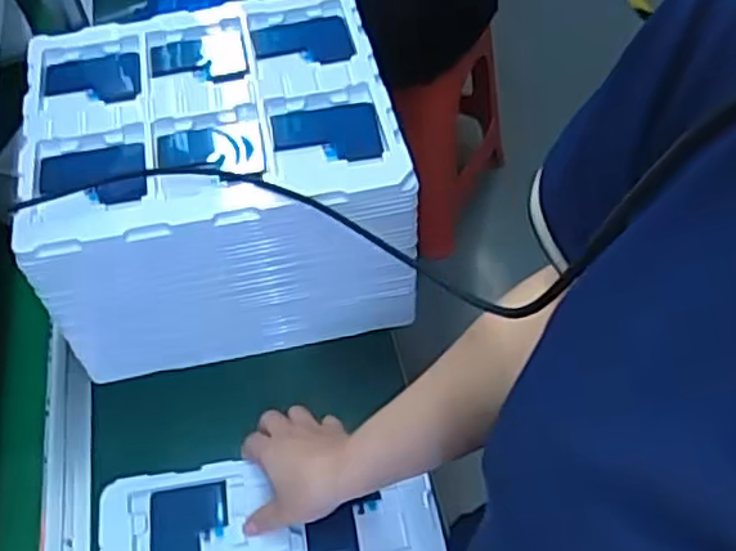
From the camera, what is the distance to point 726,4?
0.25 metres

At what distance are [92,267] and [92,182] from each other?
70 millimetres

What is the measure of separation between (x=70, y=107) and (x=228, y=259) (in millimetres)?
214

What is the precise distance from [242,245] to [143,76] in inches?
8.08

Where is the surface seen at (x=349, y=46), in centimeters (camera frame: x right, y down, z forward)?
(-1.8, -21.2, 72.7)

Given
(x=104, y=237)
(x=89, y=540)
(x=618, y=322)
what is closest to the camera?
(x=618, y=322)

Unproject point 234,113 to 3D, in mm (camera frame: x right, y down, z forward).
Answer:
(-117, -141, 676)

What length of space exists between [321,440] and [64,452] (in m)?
0.25

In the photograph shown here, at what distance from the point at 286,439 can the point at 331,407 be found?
150mm

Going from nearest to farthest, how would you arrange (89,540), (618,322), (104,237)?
1. (618,322)
2. (104,237)
3. (89,540)

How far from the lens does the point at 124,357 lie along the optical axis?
0.71 m

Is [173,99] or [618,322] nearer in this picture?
[618,322]

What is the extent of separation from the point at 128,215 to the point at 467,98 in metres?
1.19

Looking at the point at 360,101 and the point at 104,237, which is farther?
the point at 360,101

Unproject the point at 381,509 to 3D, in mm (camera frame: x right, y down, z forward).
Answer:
(10, 193, 649)

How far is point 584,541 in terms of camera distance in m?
0.27

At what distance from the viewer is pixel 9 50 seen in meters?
0.99

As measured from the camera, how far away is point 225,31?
740 millimetres

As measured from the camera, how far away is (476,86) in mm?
1665

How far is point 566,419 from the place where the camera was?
0.29 meters

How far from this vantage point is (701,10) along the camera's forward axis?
26.2cm

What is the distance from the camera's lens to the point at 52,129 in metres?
0.68
